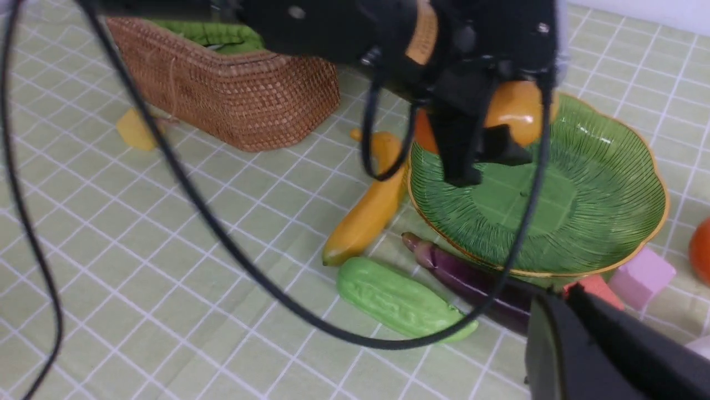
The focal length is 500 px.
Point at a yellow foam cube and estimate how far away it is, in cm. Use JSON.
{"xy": [131, 126], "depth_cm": 60.0}
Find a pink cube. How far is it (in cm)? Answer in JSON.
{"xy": [644, 275], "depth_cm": 43.1}
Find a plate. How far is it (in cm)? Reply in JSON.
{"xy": [602, 204], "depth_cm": 51.9}
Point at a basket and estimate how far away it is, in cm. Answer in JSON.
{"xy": [259, 96], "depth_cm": 52.3}
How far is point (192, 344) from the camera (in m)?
0.452
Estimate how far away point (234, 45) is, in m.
0.683
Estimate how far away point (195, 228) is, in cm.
53.3
